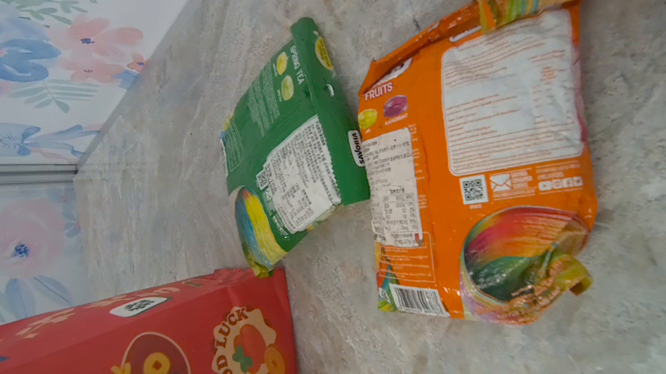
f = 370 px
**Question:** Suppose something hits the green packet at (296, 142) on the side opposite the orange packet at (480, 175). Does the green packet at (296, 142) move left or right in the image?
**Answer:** right

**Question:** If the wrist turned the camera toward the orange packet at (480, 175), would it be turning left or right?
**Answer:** right

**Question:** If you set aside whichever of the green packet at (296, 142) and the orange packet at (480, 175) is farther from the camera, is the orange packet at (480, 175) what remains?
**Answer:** yes

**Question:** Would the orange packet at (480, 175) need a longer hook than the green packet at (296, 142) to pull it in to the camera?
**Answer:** no

